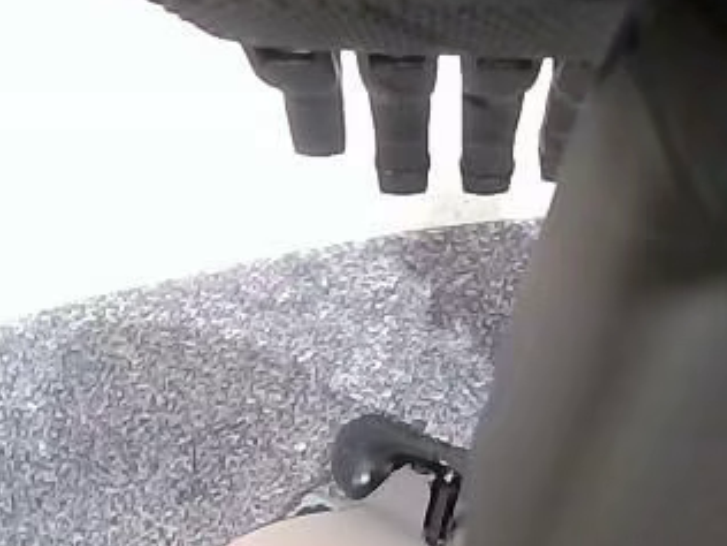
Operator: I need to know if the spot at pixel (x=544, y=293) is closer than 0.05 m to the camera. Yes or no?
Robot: no
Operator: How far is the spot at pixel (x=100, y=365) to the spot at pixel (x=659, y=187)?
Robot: Just about 0.558 m.
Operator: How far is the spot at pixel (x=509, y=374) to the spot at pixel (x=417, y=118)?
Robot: They're about 0.103 m apart.
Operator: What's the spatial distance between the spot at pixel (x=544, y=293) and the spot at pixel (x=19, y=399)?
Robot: Somewhere around 0.572 m.
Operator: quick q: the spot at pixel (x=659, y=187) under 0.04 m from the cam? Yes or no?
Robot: no
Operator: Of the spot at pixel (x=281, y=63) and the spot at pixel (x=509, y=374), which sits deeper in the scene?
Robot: That would be the spot at pixel (x=281, y=63).
